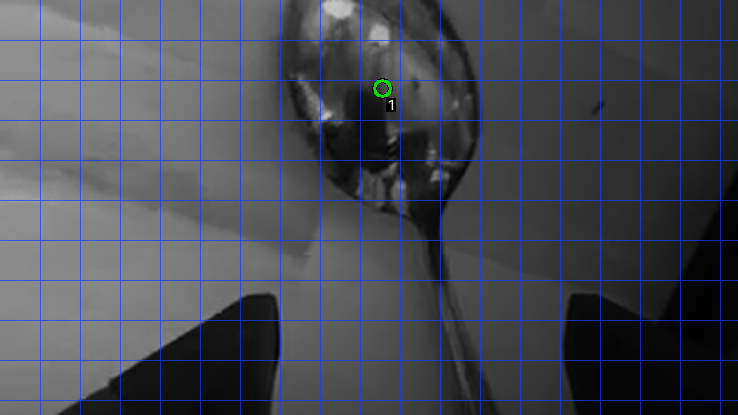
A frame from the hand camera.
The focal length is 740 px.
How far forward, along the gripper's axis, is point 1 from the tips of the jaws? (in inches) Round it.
1 inch more.
